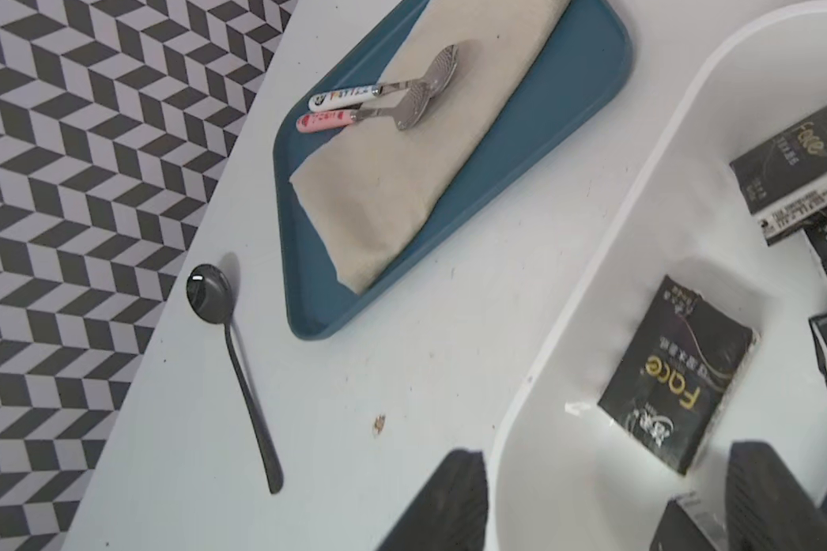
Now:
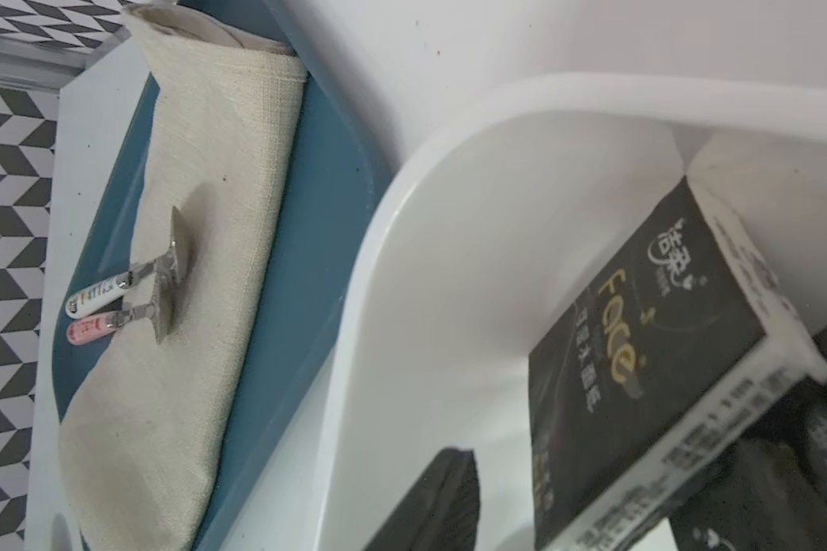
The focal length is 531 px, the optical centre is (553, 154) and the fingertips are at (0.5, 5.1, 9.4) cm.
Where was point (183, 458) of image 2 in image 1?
[408, 200]
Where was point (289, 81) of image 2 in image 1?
out of view
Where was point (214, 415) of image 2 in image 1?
[446, 176]
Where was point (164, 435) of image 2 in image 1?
[388, 188]
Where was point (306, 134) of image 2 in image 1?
[566, 22]
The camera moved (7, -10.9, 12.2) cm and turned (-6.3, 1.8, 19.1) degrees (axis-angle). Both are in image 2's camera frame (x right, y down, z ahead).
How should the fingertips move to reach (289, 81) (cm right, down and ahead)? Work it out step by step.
Match in image 1: out of view, so can't triangulate
Depth ≈ 21.8 cm
Right of the camera ≈ -10.9 cm
Down from the camera ≈ -2.8 cm
From the fingertips = (right, down, depth) - fingertips = (-10.9, -2.8, 21.8) - (0.5, 5.1, 9.4) = (-11.4, -7.9, 12.4) cm
Is that point where the fingertips would close? no
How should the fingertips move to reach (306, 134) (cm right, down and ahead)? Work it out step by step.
Match in image 1: (566, 22)
Lens distortion: small
Corrected for the turn = (566, 22) rotated by (6.3, -1.8, -19.1) degrees = (494, -35)
Parallax in x = 494 - 306 = 188 px
Pixels from centre = 494 - 553 = -59 px
Depth = (focal length × move right - pixels from centre × move ahead) / parallax = (531 × 7 - (-59) × 12.2) / 188 = (3717 - (-719.8)) / 188 = 4436.8 / 188 = 23.6 cm
Right of the camera = (x - centre x) × depth / focal length = (306 - 553) × 23.6 / 531 = -11.0 cm
Down from the camera = (y - centre y) × depth / focal length = (134 - 154) × 23.6 / 531 = -0.9 cm
From the fingertips = (right, down, depth) - fingertips = (-11.0, -0.9, 23.6) - (0.5, 5.1, 9.4) = (-11.5, -6.0, 14.2) cm
Is that point where the fingertips would close? no
